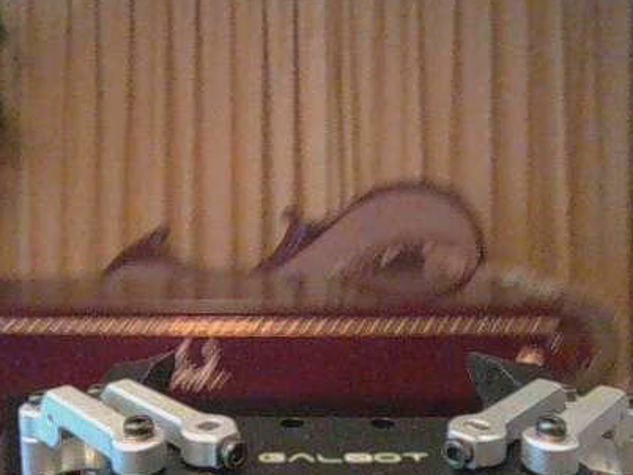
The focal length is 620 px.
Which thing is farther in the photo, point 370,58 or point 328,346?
point 370,58

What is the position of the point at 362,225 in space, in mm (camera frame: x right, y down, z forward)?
(193, -51, 2591)

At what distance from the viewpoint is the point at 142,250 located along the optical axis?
8.598 feet

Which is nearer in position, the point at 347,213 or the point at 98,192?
the point at 347,213

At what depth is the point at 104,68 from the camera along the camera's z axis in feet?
10.307

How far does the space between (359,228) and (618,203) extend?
1.468 m

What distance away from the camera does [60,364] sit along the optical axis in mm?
1033

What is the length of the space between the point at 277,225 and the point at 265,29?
1013 millimetres

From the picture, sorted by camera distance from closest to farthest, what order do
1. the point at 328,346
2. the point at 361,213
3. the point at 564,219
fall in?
the point at 328,346 → the point at 361,213 → the point at 564,219

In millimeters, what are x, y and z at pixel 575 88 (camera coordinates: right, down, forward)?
(1310, -756, 3140)

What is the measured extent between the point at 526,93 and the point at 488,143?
12.92 inches

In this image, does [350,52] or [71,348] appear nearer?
[71,348]

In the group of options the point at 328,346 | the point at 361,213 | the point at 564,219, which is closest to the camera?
the point at 328,346

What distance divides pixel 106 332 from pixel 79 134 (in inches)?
95.01

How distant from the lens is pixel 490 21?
3.129 m

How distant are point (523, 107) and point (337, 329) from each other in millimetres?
2497

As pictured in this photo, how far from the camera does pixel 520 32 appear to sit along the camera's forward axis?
3.139 meters

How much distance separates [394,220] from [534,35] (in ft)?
4.485

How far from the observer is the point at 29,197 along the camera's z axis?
3167mm

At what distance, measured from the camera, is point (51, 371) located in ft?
3.394

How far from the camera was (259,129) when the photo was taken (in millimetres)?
3146

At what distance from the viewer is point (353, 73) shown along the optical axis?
3.145m

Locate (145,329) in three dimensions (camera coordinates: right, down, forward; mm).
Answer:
(-285, 153, 1022)
